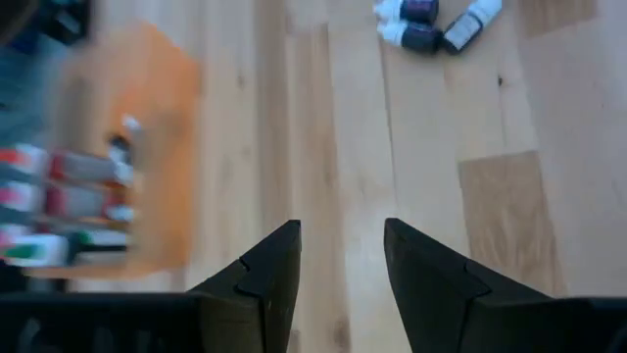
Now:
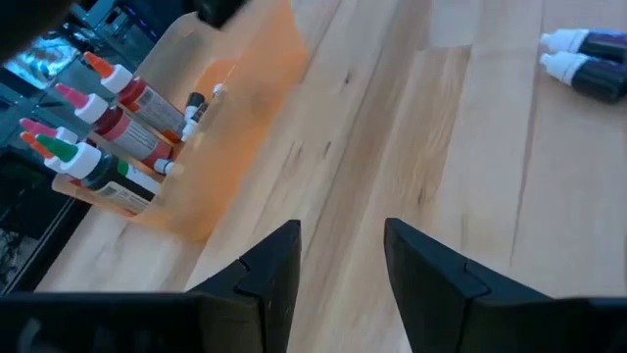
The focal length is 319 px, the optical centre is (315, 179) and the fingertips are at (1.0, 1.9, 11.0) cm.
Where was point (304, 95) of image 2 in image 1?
[210, 106]
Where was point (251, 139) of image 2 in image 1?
[182, 165]
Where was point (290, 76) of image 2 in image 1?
[191, 93]
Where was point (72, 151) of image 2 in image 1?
[38, 249]
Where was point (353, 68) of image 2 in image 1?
[240, 70]
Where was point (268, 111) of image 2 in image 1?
[186, 130]
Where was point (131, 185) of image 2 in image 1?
[100, 248]
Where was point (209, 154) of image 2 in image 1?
[155, 190]
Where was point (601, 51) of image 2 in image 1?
[414, 16]
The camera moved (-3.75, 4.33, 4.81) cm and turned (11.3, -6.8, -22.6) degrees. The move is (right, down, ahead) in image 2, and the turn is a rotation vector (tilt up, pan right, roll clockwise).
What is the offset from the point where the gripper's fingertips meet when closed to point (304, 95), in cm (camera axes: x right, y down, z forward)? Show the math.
In image 1: (210, 106)
Lens distortion: small
Without the rotation = (210, 106) rotated by (-11.3, 6.8, 22.6) degrees = (274, 144)
Parallax in y = 144 - 95 = 49 px
Pixels from centre = 144 - 179 = -35 px
Depth = (focal length · move down - pixels from centre · move ahead) / parallax = (319 · 4.33 - (-35) · 4.81) / 49 = (1381.27 - (-168.35)) / 49 = 1549.62 / 49 = 31.6 cm
Right of the camera = (x - centre x) · depth / focal length = (304 - 315) · 31.6 / 319 = -1.1 cm
Down from the camera = (y - centre y) · depth / focal length = (95 - 179) · 31.6 / 319 = -8.3 cm
From the fingertips = (right, down, depth) - fingertips = (-1.1, -8.3, 31.6) - (1.0, 1.9, 11.0) = (-2.1, -10.2, 20.6) cm
If I closed now, would that point be between the fingertips? no
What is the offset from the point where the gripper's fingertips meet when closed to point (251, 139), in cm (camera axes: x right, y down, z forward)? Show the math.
In image 1: (182, 165)
Lens distortion: small
Without the rotation = (182, 165) rotated by (-11.3, 6.8, 22.6) degrees = (227, 185)
Parallax in y = 185 - 139 = 46 px
Pixels from centre = 185 - 179 = 6 px
Depth = (focal length · move down - pixels from centre · move ahead) / parallax = (319 · 4.33 - 6 · 4.81) / 46 = (1381.27 - 28.86) / 46 = 1352.41 / 46 = 29.4 cm
Right of the camera = (x - centre x) · depth / focal length = (251 - 315) · 29.4 / 319 = -5.9 cm
Down from the camera = (y - centre y) · depth / focal length = (139 - 179) · 29.4 / 319 = -3.7 cm
From the fingertips = (right, down, depth) - fingertips = (-5.9, -3.7, 29.4) - (1.0, 1.9, 11.0) = (-6.9, -5.6, 18.4) cm
If I closed now, would that point be between the fingertips? no
